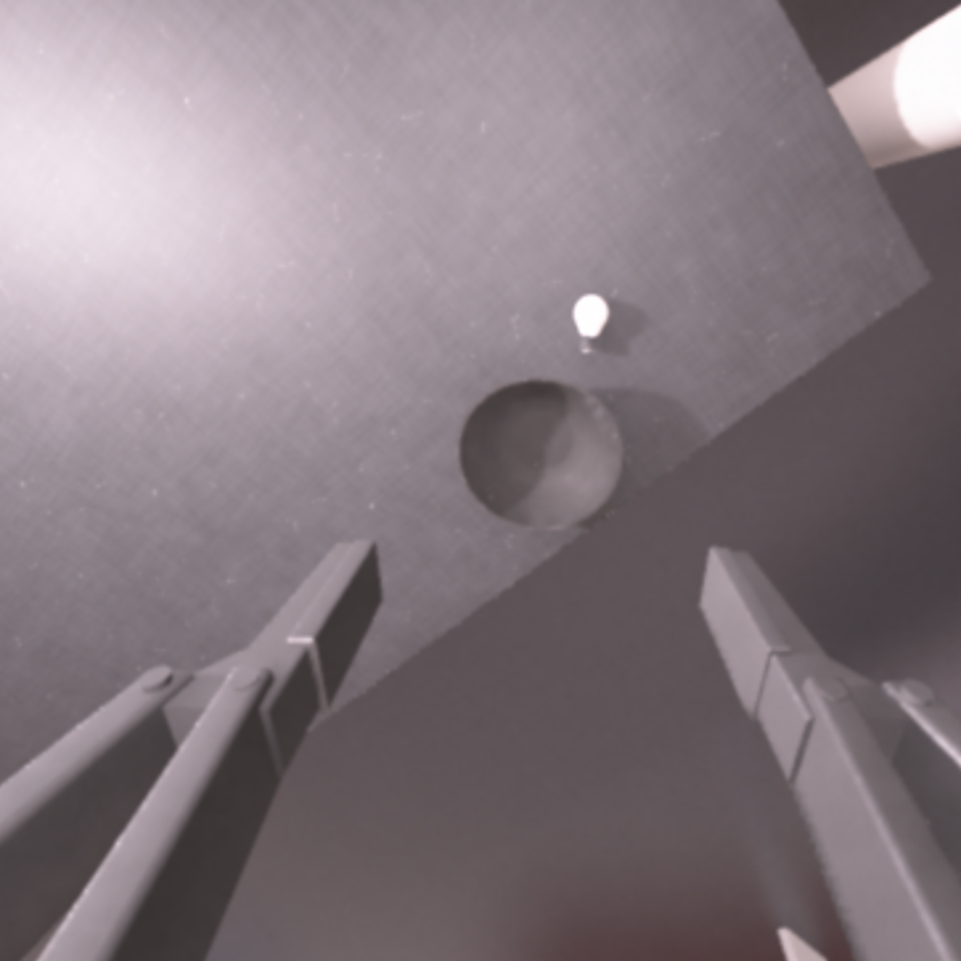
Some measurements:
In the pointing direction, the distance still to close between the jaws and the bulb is 29.6cm.
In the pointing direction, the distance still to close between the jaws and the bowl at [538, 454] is 32.1cm.
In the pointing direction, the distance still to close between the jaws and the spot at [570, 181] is 31.9cm.
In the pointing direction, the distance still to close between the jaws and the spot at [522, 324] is 32.3cm.
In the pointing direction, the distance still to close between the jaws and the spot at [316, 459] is 33.3cm.
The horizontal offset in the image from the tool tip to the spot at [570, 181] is 1.8cm right.
